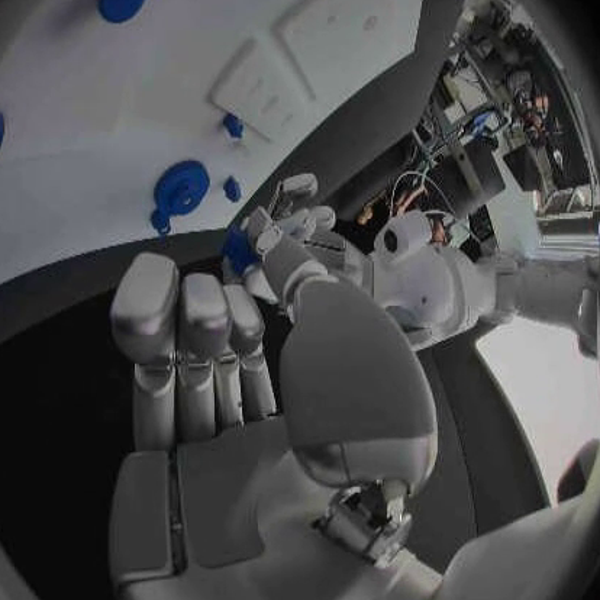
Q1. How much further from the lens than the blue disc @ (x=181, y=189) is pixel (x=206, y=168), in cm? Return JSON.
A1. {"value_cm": 2.5}

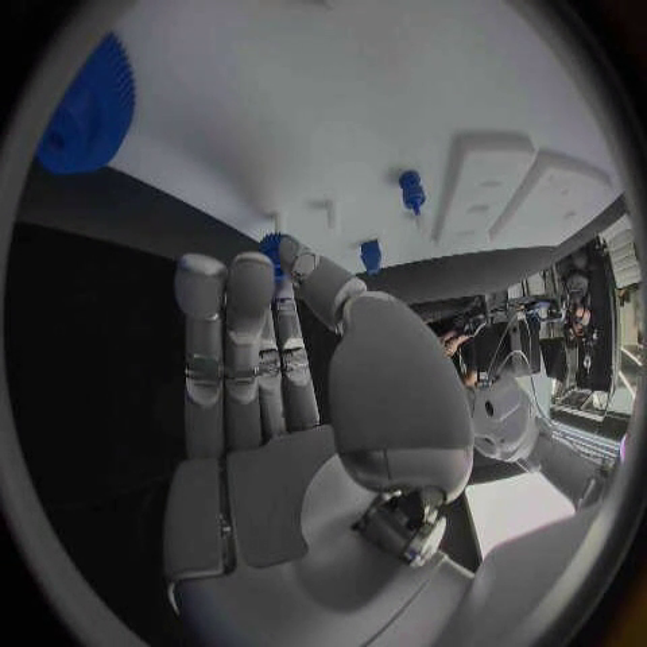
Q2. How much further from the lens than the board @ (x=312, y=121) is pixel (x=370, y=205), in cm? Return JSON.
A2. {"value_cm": 5.9}

